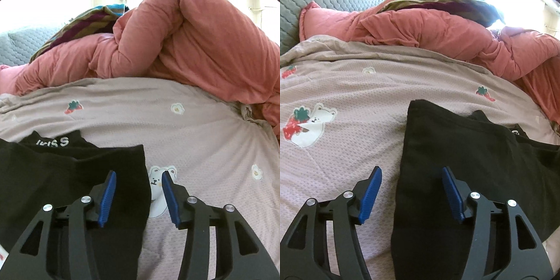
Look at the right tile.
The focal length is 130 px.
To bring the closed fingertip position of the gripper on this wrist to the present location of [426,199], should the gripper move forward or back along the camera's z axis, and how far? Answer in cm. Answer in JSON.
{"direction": "back", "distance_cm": 2.1}

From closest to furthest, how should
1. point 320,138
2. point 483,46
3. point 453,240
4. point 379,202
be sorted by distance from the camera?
point 453,240 → point 379,202 → point 320,138 → point 483,46

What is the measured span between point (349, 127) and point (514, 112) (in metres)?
0.424

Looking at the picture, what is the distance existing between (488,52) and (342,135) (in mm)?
497

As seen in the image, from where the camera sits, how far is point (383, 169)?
0.147 m

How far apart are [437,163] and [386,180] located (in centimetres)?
5.9

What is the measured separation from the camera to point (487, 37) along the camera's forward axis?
1.041 feet

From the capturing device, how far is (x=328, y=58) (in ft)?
0.870

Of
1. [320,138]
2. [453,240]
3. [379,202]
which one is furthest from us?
[320,138]

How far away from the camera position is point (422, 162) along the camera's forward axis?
5.23 inches

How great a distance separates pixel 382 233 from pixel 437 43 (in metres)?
0.458

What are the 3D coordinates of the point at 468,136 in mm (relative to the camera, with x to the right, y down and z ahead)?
(64, -4, 168)

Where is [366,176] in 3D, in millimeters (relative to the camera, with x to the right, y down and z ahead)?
(-59, 41, 136)

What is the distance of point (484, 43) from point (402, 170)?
477 mm

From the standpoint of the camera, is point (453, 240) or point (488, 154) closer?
point (453, 240)

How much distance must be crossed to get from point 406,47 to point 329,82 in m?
0.243

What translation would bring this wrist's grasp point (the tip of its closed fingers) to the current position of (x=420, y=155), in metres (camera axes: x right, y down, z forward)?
(0.010, -0.016, 0.006)

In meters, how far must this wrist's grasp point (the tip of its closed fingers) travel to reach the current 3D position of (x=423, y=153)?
0.024

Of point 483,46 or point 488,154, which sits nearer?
point 488,154

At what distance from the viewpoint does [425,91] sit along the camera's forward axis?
0.246 m

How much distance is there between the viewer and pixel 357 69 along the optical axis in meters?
0.265

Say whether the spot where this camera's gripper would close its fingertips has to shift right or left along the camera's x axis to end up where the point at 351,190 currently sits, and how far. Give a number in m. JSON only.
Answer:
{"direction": "left", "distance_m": 0.063}

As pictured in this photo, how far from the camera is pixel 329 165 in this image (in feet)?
0.420

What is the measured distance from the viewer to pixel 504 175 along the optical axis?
0.149 metres

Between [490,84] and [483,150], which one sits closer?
[483,150]

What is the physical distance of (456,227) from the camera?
9.7 centimetres

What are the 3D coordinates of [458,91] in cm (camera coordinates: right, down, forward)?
(8.8, -11.0, 27.7)
